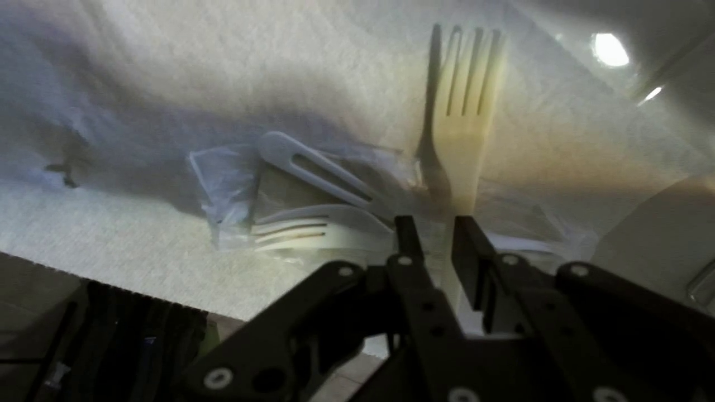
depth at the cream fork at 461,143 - 144 mm
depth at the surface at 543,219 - 168 mm
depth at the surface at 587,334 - 89 mm
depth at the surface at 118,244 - 148 mm
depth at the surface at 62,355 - 1123 mm
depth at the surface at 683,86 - 164 mm
